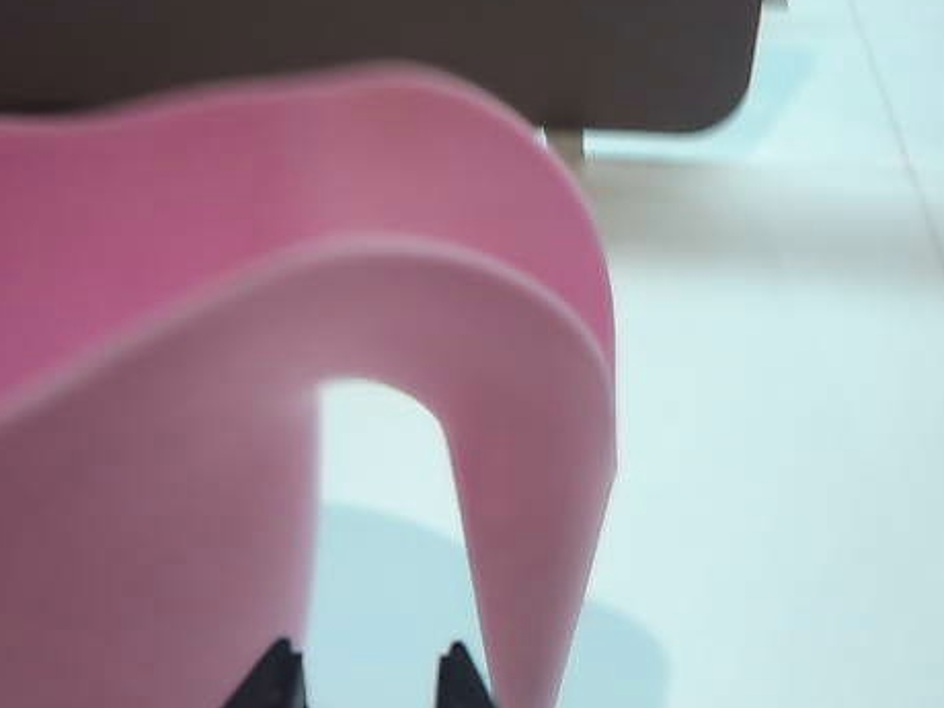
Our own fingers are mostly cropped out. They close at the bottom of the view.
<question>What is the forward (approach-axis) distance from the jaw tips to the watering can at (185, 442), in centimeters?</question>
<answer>4.2 cm</answer>
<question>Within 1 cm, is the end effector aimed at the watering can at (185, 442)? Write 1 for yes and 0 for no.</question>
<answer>0</answer>
